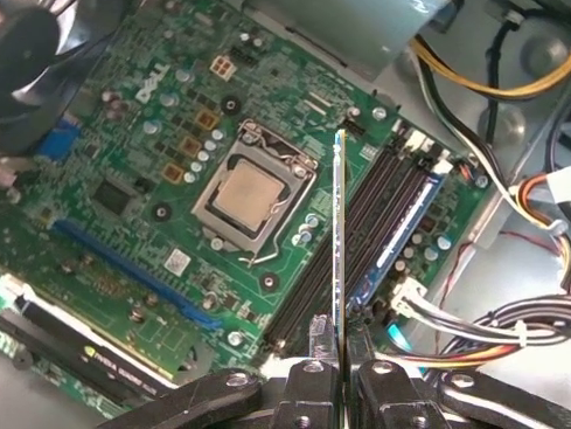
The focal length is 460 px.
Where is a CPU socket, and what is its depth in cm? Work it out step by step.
Position in the image: (263, 178)
Edge pixels: (224, 246), (286, 141)
Size in pixels = sqrt((286 - 224)**2 + (246 - 141)**2) = 122 px
Physical size ~ 7.1 cm
Distance = focal length * physical size / size in pixels = 460 * 7.1 / 122 = 26.8 cm
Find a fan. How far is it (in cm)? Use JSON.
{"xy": [25, 26], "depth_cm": 16.7}
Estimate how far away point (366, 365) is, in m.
0.107
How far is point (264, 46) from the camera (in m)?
0.274
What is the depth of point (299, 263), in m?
0.273
